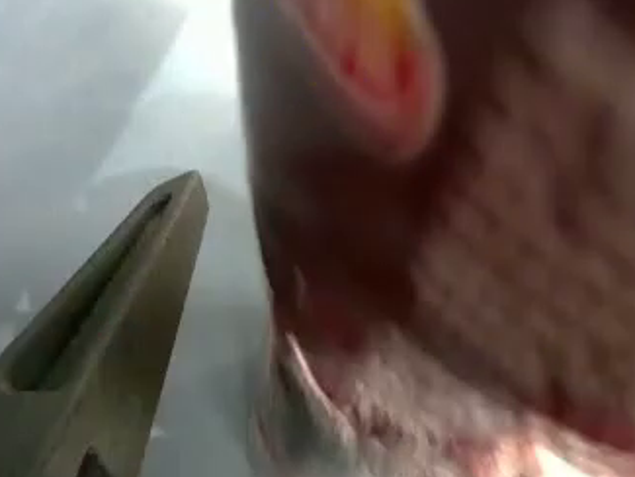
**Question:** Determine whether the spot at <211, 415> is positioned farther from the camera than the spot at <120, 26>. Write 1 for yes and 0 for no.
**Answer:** 0

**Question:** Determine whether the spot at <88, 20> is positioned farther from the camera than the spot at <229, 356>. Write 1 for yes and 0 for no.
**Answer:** 1

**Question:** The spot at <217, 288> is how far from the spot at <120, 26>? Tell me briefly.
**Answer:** ~12.3 cm

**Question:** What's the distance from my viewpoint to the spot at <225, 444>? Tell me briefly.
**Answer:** 19.8 cm from the camera.

